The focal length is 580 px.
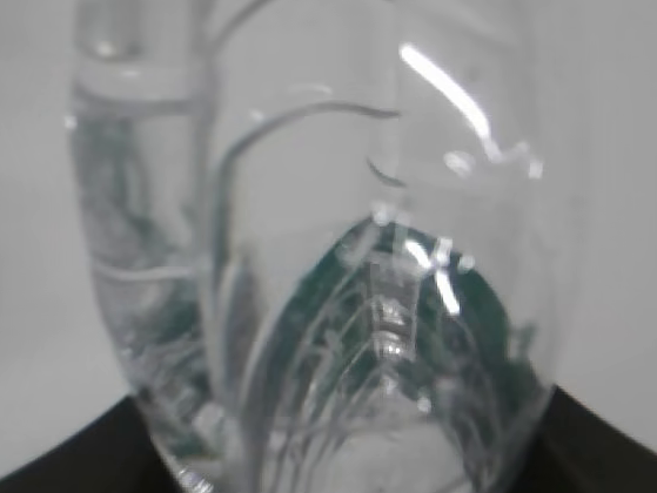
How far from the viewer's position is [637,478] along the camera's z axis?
0.067 metres

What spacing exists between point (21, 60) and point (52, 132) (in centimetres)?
3.3

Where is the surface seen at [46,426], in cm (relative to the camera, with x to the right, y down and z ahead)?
(-13.6, 8.7, 28.8)

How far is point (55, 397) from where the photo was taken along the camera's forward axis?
0.291 m

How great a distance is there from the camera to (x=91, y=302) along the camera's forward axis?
0.301 meters

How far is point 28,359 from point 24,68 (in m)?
0.129

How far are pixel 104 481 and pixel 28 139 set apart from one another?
0.711 feet

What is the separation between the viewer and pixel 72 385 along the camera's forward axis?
0.300 metres

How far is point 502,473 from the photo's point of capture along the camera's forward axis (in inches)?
3.62

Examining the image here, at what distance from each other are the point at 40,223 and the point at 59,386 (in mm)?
84

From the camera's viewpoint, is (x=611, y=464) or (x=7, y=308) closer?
(x=611, y=464)

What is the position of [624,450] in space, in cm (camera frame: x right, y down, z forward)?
(3.8, 2.6, 7.5)

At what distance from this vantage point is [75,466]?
2.88 inches

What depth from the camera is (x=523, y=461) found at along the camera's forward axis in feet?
0.267

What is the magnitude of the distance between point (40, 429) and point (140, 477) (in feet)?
0.812

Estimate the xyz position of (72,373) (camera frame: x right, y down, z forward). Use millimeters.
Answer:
(-129, 64, 299)

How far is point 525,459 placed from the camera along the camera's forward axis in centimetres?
8.0

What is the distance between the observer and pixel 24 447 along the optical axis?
0.907 feet
